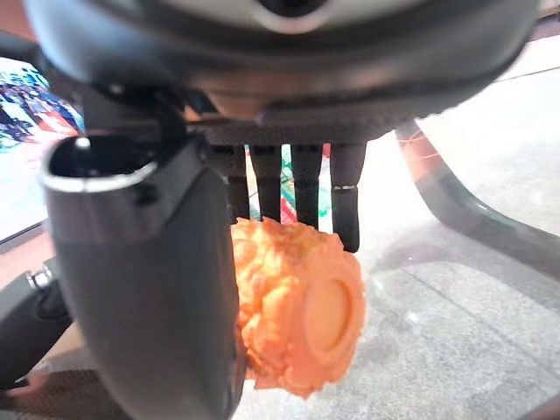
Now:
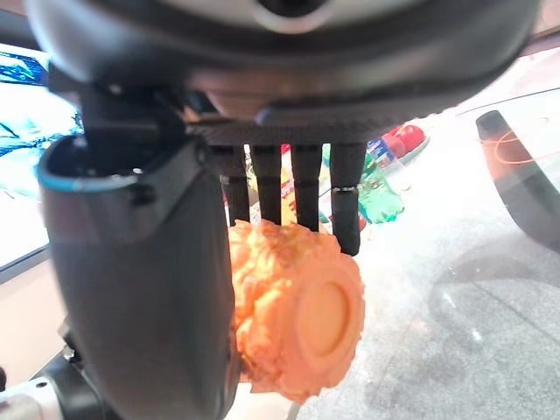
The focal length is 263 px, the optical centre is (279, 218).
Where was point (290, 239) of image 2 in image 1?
moved
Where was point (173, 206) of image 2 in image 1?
on the gripper
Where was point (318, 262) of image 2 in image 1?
moved
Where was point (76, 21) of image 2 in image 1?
on the gripper
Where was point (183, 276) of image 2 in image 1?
on the gripper
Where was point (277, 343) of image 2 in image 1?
moved
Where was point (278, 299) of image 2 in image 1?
moved
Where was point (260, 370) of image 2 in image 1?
moved
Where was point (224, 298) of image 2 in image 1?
on the gripper
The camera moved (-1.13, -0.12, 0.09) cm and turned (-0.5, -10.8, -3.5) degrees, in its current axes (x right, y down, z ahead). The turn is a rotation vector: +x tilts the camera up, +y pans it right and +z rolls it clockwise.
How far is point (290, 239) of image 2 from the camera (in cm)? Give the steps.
In image 1: it moved, so can't triangulate
Depth ≈ 10.9 cm
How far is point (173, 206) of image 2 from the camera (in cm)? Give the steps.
In image 1: it moves with the camera, so can't triangulate
Depth ≈ 4.9 cm
